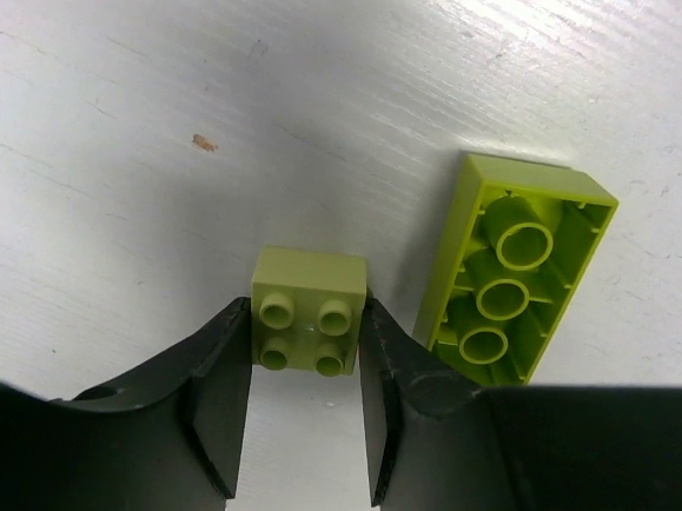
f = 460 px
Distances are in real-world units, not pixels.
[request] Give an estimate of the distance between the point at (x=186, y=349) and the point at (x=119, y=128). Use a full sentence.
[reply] The point at (x=119, y=128) lies at a distance from the point at (x=186, y=349) of about 0.067 m.
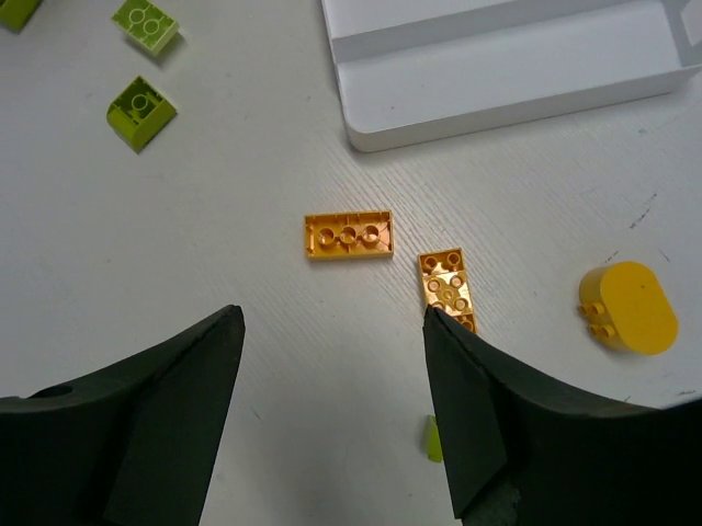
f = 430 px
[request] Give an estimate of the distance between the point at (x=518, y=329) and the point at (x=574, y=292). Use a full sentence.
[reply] The point at (x=574, y=292) lies at a distance from the point at (x=518, y=329) of about 0.050 m.
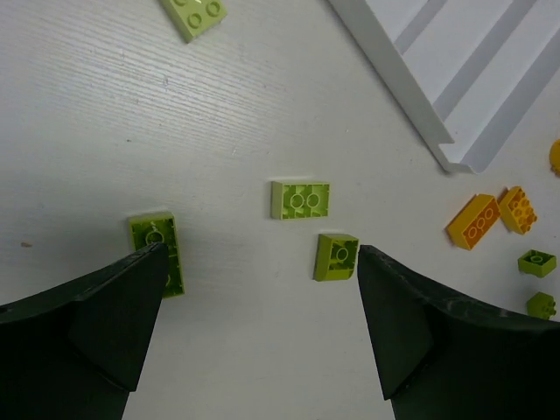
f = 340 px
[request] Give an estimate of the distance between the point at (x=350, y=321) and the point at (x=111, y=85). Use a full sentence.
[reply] The point at (x=111, y=85) lies at a distance from the point at (x=350, y=321) of about 0.319 m.
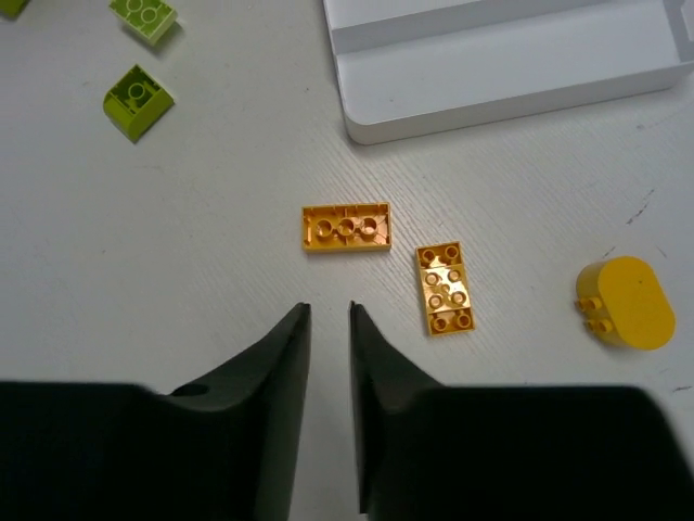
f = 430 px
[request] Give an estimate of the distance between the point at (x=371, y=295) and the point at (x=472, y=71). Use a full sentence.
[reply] The point at (x=472, y=71) lies at a distance from the point at (x=371, y=295) of about 0.193 m.
